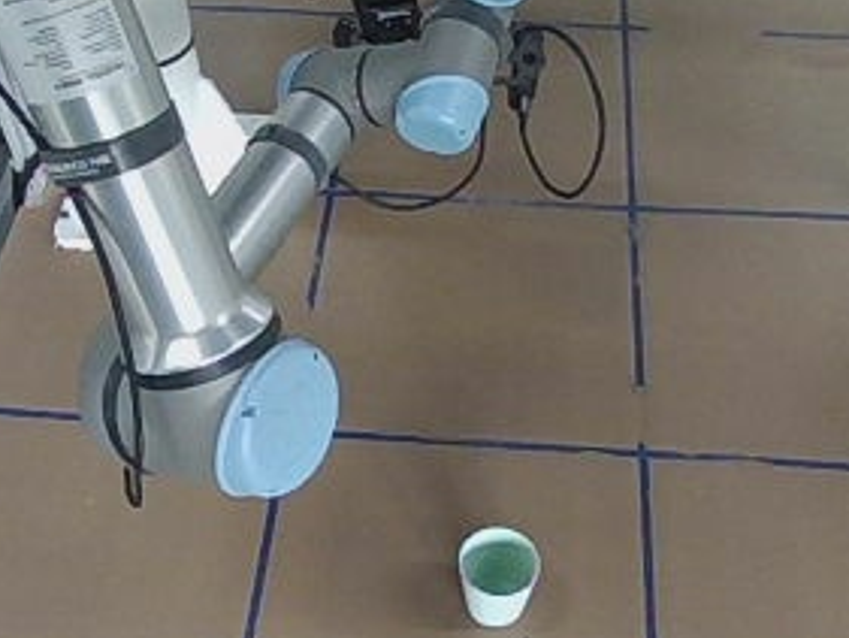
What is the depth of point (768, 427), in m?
1.263
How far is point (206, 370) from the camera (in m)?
0.761
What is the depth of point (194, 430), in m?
0.786
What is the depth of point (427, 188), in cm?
148.5
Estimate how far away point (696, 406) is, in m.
1.276
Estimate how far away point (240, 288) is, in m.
0.777
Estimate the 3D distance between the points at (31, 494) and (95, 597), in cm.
15.5
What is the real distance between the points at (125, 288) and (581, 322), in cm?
71.8
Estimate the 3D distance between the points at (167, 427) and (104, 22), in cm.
27.3
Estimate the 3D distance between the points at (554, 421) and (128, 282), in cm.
62.4
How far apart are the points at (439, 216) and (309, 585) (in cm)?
56.3
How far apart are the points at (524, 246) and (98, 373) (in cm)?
71.1
